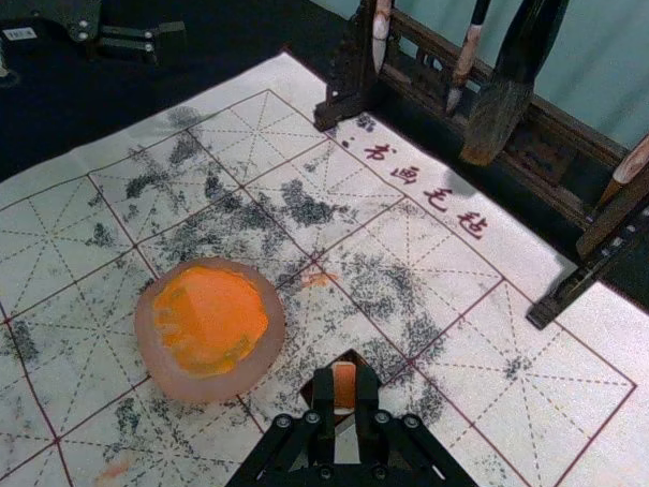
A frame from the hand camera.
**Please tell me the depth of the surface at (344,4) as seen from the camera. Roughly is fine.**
0.51 metres

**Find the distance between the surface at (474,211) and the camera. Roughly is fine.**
0.34 metres

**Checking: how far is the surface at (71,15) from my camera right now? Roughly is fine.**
0.29 metres

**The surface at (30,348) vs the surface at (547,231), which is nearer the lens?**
the surface at (30,348)

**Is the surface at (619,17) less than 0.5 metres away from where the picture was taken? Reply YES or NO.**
YES

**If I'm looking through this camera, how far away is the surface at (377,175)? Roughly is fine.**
0.37 metres

